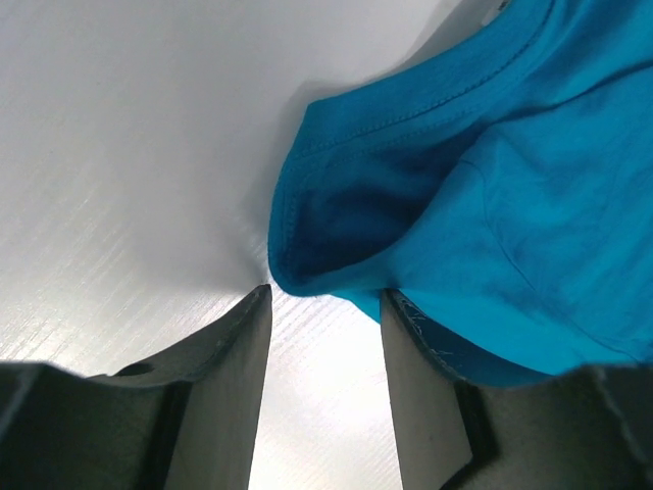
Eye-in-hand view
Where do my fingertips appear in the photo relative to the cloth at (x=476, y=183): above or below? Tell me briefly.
In the photo, the fingertips are below the cloth at (x=476, y=183).
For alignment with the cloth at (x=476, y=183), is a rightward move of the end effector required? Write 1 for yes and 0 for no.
1
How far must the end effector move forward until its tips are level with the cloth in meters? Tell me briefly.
Roughly 0.038 m ahead of the tips.
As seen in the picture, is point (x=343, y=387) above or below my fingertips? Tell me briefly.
Point (x=343, y=387) appears below the fingertips in the picture.
